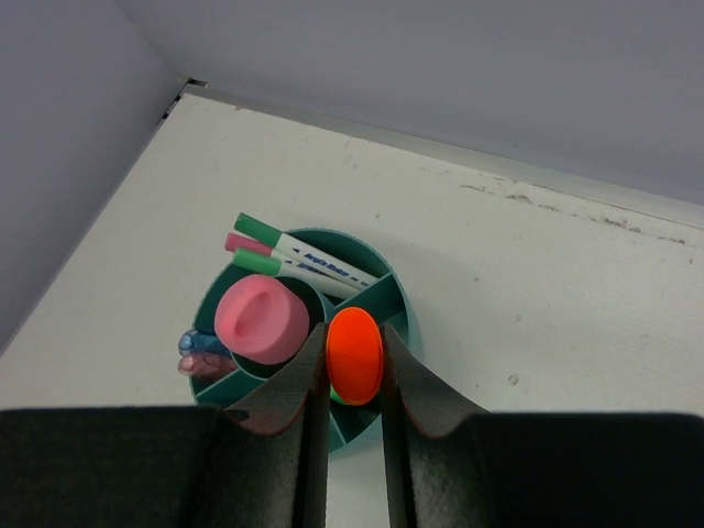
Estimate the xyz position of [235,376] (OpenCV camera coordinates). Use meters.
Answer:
(-0.078, 0.067, 0.271)

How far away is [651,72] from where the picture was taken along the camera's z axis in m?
0.264

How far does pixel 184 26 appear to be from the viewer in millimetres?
456

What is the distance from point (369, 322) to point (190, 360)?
0.567ft

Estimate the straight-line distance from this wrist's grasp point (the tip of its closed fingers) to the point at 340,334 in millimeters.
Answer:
26

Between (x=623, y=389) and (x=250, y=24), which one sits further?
(x=250, y=24)

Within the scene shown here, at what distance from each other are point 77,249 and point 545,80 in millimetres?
491

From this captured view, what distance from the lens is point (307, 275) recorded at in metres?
0.291

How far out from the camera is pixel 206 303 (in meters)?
0.294

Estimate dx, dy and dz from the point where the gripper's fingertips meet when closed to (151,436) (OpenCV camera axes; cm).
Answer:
(-1.5, -0.5, -11.6)

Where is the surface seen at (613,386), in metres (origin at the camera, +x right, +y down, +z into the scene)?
(0.174, 0.080, 0.295)

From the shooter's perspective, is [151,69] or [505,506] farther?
[151,69]

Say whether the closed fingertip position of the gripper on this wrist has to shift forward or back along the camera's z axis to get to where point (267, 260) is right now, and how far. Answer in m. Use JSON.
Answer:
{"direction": "forward", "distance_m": 0.133}

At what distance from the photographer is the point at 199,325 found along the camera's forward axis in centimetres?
29.0

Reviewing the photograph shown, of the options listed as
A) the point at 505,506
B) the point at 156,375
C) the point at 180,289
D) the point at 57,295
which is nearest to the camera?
the point at 505,506

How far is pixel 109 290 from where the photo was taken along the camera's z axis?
0.442m

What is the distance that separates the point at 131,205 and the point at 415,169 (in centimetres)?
31.8

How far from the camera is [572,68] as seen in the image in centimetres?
28.7

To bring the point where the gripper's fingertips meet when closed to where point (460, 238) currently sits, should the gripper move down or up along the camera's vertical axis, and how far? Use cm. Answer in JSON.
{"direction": "up", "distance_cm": 4.5}

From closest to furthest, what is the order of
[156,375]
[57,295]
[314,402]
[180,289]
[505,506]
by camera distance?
1. [505,506]
2. [314,402]
3. [156,375]
4. [180,289]
5. [57,295]

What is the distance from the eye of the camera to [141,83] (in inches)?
20.94

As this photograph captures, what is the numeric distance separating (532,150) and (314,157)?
8.19 inches

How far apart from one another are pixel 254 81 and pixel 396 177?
0.217 meters

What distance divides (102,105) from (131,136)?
5.0 cm

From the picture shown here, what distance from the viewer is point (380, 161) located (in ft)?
1.371

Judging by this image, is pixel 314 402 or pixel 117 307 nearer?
pixel 314 402

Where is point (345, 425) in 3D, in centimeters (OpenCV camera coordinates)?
(-0.8, 8.7, 24.3)
